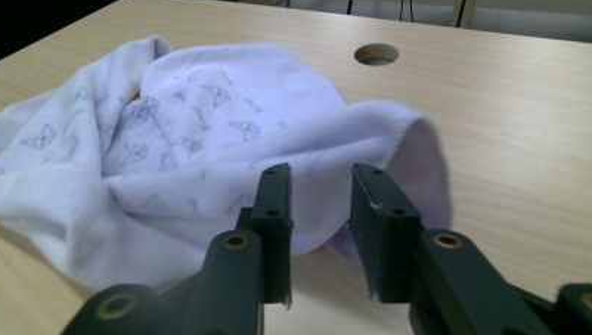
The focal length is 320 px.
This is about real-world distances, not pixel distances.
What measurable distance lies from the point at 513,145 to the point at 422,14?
1.35m

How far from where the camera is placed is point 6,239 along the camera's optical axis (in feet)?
0.85

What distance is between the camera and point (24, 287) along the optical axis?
0.745 feet

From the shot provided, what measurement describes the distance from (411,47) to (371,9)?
131.7cm

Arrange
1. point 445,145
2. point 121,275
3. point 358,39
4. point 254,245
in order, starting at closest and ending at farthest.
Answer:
1. point 254,245
2. point 121,275
3. point 445,145
4. point 358,39

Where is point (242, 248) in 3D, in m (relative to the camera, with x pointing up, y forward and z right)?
(-0.017, 0.066, -0.011)

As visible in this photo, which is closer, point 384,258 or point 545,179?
point 384,258

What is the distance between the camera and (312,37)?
412 millimetres

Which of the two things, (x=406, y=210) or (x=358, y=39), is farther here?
(x=358, y=39)

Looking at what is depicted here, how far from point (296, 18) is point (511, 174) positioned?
0.35 metres

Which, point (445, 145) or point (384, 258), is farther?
point (445, 145)

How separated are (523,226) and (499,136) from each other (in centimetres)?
8.5

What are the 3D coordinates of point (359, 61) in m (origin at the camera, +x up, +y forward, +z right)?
(0.123, 0.373, 0.074)

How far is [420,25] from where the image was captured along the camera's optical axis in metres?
0.40

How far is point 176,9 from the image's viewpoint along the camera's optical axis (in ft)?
1.80

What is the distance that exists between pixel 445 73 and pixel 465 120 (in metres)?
0.07

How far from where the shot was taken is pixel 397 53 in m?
0.36

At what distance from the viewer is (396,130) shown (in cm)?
13.0

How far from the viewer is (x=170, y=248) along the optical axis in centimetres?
20.0

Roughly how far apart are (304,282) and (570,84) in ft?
0.97

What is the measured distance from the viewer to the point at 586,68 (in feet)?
0.98

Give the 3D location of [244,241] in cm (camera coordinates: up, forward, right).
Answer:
(-1.6, 6.9, -1.1)

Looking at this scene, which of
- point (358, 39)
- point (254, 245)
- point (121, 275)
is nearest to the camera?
point (254, 245)
